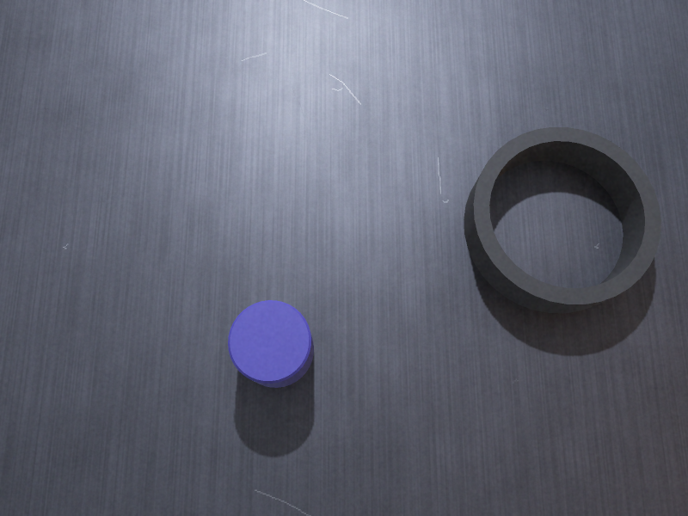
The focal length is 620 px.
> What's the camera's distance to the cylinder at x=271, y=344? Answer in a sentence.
The range from the camera to the cylinder at x=271, y=344 is 27.2 cm.
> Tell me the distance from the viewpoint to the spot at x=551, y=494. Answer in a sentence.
Along the camera's viewing axis, the spot at x=551, y=494 is 29.0 cm out.
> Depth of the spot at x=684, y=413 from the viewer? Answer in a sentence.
Relative to the camera, the spot at x=684, y=413 sits at a depth of 30.0 cm.
